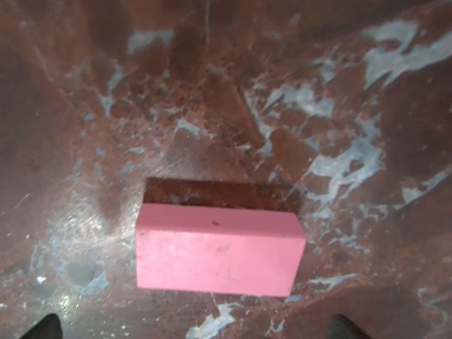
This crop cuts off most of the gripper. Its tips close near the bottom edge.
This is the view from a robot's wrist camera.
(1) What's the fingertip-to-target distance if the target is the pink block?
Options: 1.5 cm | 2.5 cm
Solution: 2.5 cm
